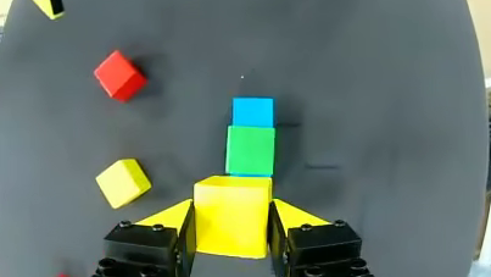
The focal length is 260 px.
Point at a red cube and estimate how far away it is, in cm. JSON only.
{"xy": [118, 76], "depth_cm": 19.7}
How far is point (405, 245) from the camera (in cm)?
20.6
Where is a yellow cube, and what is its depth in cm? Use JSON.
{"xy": [124, 182], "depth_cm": 18.3}
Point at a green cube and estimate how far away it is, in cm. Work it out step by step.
Location: (249, 143)
Endpoints: (227, 150), (273, 152)
Span in pixels = sqrt((273 - 227)^2 + (152 - 150)^2) = 46 px
Physical span ≈ 2.9 cm
Distance from the camera = focal length * physical span / span in pixels = 260 * 2.9 / 46 = 16.4 cm
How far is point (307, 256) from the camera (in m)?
0.07
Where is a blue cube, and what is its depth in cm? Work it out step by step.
Location: (251, 111)
Endpoints: (233, 112), (273, 112)
Span in pixels = 273 - 233 = 40 px
Physical span ≈ 3.0 cm
Distance from the camera = focal length * physical span / span in pixels = 260 * 3.0 / 40 = 19.5 cm
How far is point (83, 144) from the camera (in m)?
0.21
